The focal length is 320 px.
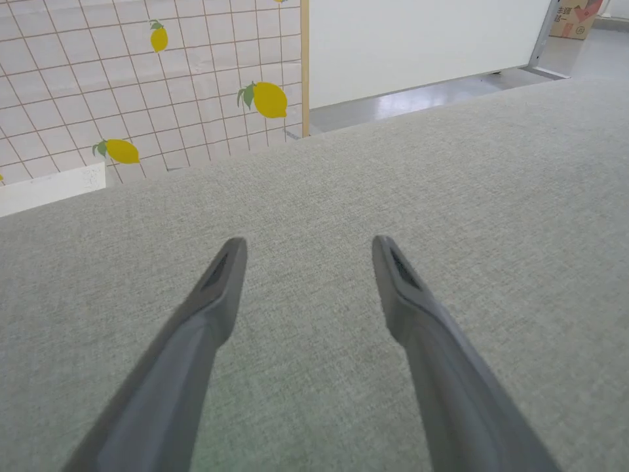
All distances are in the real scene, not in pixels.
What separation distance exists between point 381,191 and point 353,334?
10.1cm

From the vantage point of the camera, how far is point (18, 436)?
0.311 ft

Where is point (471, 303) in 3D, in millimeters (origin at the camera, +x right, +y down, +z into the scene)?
(65, 28, 136)

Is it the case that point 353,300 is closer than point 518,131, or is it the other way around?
point 353,300

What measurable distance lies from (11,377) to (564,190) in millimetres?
292

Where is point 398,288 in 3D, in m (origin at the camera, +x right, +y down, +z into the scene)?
(0.021, 0.013, 0.082)

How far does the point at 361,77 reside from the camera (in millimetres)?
987

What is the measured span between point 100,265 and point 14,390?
0.201ft

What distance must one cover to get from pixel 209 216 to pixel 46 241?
0.090m

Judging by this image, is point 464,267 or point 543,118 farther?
point 543,118

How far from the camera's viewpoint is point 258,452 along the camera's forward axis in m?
0.096

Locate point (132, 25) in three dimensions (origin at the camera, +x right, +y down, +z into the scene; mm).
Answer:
(-307, -357, 501)

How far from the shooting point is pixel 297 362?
0.381ft

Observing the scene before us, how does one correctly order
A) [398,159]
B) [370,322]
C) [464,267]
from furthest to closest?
[398,159] → [464,267] → [370,322]

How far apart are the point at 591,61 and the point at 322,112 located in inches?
71.27

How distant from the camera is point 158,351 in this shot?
64 millimetres

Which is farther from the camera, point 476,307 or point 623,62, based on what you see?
point 623,62

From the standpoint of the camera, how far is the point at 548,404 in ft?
0.353

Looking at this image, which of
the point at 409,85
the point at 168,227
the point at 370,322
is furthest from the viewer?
the point at 409,85

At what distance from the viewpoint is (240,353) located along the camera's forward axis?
0.386ft

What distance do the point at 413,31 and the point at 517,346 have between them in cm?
111.2

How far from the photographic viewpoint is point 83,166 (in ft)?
1.976

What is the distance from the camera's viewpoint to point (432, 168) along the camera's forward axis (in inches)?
8.52
